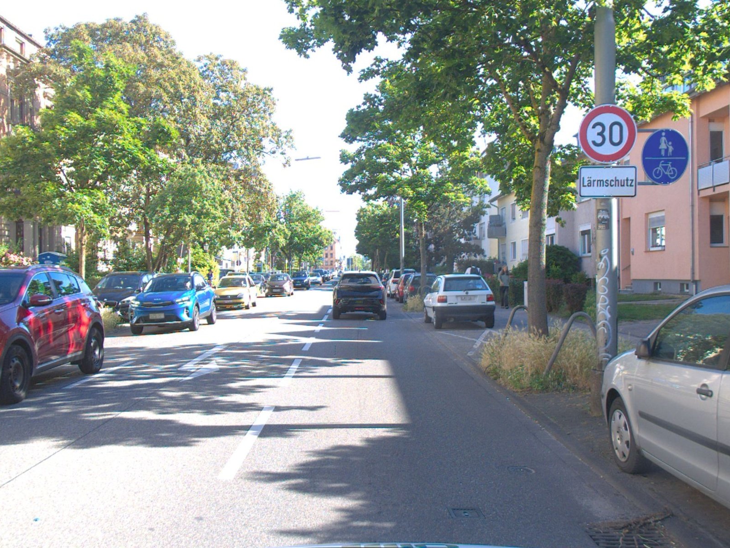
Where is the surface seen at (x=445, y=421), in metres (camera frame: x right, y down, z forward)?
(0.85, 1.48, 7.77)

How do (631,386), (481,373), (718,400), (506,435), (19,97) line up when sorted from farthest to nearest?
(19,97), (481,373), (506,435), (631,386), (718,400)

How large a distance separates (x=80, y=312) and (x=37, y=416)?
3225 mm

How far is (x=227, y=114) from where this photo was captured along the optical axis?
45045 millimetres

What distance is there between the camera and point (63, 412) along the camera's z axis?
791cm

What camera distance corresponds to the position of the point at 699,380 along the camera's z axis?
14.8 ft

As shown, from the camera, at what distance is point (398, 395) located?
9.15 m

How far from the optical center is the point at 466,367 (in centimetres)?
1218

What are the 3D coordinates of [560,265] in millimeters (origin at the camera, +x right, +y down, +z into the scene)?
(11539, -491, 43596)

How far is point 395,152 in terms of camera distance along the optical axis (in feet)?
89.5

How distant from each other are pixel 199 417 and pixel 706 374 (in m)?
5.01

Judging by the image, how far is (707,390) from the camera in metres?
4.42

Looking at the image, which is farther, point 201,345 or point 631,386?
point 201,345

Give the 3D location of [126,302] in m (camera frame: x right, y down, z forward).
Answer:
(-7.68, 0.88, 23.67)

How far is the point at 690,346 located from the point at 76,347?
8626 mm

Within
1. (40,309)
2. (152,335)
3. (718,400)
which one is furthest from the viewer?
(152,335)

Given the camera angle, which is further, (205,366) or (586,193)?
(205,366)

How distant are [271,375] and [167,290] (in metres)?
10.5

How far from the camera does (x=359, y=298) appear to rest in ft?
76.5

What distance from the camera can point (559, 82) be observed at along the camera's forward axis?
1045 centimetres

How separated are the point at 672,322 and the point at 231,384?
20.5 feet

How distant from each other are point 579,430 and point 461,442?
134 cm
